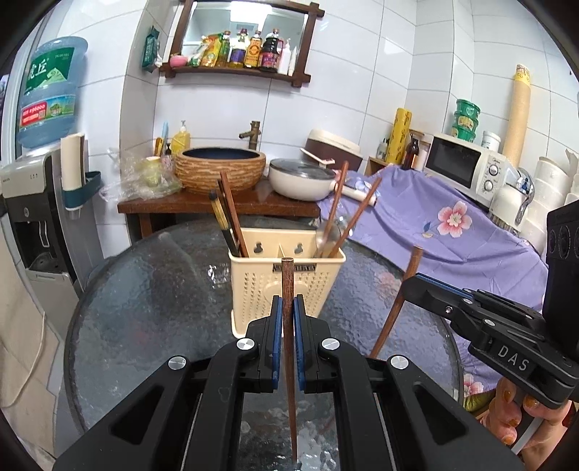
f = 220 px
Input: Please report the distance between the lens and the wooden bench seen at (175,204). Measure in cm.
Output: 70.0
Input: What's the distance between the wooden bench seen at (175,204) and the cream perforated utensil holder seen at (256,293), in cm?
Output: 59.5
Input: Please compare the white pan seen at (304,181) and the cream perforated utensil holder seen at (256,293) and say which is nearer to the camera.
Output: cream perforated utensil holder
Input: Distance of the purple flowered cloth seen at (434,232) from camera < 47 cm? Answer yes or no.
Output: no
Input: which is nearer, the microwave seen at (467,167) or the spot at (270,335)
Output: spot at (270,335)
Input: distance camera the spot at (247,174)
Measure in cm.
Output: 78.4
